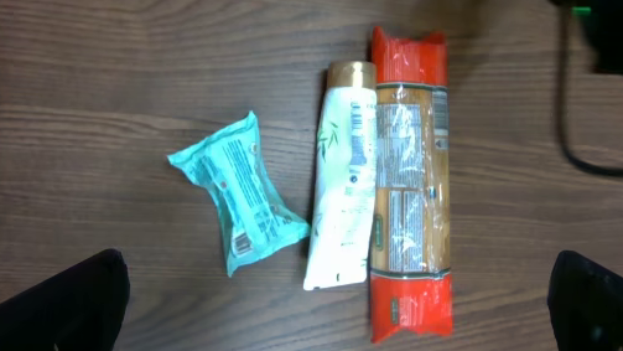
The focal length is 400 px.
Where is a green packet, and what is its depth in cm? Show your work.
Position in the image: (222, 163)
Opposite edges: (210, 135), (272, 252)
Size in pixels = √((272 − 210)² + (252 − 135)²) = 132 px
Physical size ≈ 11.9 cm
Depth = focal length × physical size ÷ size in pixels = 400 × 11.9 ÷ 132 = 36.1 cm
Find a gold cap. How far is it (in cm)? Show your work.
Position in the image: (348, 73)
Opposite edges: (327, 73), (374, 75)
Size in pixels = √((374 − 327)² + (75 − 73)²) = 47 px
Physical size ≈ 4.5 cm
Depth = focal length × physical size ÷ size in pixels = 400 × 4.5 ÷ 47 = 38.3 cm
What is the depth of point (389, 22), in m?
0.434
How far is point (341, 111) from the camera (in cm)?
37.0
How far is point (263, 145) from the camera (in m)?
0.392
